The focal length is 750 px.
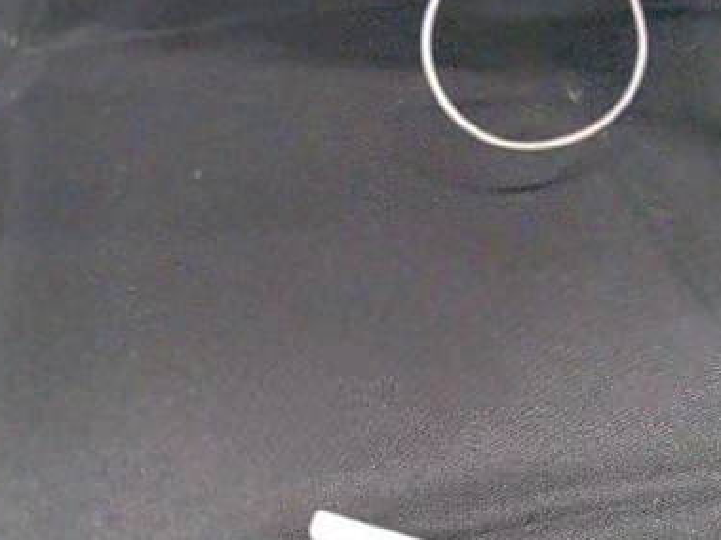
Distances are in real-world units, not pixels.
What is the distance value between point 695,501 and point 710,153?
16.1 centimetres

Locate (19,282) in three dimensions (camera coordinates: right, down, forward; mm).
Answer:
(-121, 4, 261)

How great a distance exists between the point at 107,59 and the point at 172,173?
0.09 metres

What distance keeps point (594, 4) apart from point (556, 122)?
9.7cm

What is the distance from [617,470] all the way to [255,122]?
0.20 metres

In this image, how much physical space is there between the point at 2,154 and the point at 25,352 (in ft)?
0.34

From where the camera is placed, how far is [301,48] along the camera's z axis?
354 millimetres

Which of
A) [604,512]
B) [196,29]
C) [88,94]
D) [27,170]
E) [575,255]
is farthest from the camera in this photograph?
[196,29]

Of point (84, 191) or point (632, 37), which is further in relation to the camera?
point (632, 37)

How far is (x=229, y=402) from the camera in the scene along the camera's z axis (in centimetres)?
23.3

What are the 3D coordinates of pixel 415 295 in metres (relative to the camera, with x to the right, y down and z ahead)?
(0.019, 0.009, 0.263)

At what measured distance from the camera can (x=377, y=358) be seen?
245mm

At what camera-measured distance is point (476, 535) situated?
20.7 centimetres

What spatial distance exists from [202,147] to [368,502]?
6.53 inches

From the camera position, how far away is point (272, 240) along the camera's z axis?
0.908 ft

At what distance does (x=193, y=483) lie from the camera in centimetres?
21.5

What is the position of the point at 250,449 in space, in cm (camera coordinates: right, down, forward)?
(-3.3, 5.4, 22.2)

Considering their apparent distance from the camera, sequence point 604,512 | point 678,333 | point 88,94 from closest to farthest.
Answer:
point 604,512, point 678,333, point 88,94

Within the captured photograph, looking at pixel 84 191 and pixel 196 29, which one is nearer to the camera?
pixel 84 191

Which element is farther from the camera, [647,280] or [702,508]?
[647,280]

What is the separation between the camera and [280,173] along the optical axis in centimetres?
30.0

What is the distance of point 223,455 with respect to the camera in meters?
0.22

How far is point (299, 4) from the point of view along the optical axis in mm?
378
